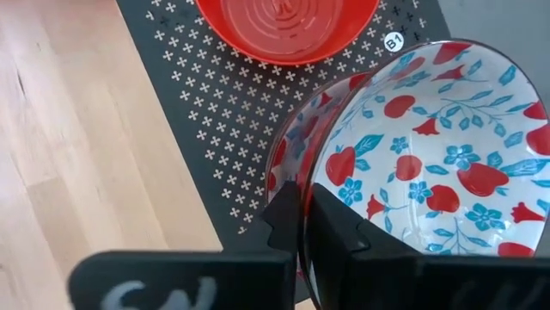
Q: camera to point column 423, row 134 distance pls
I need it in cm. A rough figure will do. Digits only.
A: 16
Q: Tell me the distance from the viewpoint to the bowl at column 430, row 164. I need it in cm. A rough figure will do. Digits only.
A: 16
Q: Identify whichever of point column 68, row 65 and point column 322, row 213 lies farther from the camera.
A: point column 68, row 65
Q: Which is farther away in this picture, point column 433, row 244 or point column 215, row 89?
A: point column 215, row 89
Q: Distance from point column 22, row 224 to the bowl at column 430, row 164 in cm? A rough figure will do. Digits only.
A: 46
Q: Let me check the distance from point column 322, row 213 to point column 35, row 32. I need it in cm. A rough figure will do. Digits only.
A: 44
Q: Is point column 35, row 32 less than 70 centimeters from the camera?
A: yes
